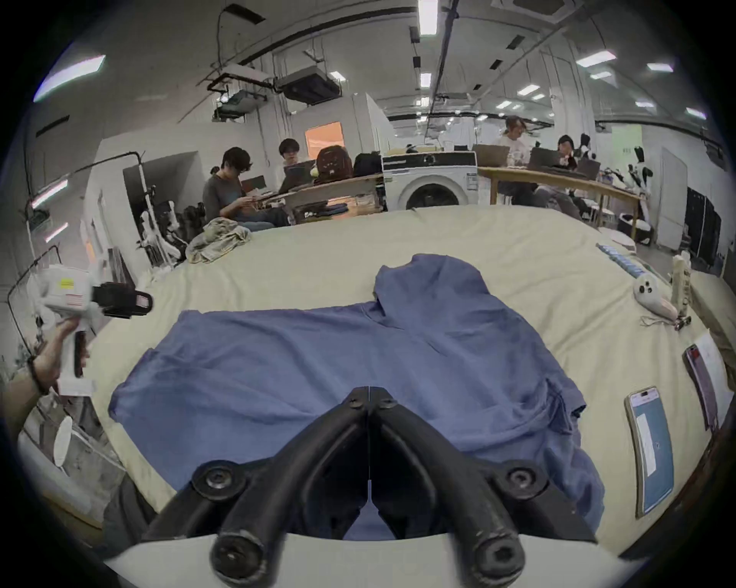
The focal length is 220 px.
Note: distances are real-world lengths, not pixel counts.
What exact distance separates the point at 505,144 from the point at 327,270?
7.456 ft

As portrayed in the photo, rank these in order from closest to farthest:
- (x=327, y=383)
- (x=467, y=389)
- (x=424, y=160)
(x=467, y=389)
(x=327, y=383)
(x=424, y=160)

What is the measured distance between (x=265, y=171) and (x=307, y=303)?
6.196 meters

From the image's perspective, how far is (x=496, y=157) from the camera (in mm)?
1249

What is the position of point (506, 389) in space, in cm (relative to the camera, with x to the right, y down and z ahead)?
(13.6, 9.3, 17.3)

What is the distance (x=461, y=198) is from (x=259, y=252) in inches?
46.04

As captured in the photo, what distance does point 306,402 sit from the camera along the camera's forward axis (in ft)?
0.644

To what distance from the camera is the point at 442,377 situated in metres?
0.198

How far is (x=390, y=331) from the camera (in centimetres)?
26.8

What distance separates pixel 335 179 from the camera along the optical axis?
130.1 centimetres

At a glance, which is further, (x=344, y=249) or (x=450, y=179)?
(x=450, y=179)

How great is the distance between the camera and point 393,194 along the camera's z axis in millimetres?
1263

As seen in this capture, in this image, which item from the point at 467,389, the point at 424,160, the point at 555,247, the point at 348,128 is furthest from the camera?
the point at 348,128

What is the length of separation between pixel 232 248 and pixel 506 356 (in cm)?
104.2

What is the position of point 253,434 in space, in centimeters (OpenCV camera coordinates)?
(-11.5, 14.0, 17.0)

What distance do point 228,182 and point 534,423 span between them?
2.096 metres

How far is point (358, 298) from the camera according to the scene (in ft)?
1.168

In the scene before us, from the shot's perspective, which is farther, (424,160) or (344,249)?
(424,160)

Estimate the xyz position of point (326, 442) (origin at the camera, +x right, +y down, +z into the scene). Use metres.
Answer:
(-0.015, 0.052, 0.064)

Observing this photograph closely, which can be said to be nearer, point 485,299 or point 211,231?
point 485,299

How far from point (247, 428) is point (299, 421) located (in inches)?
2.36

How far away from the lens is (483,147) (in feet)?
3.958

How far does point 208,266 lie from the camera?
0.699 meters
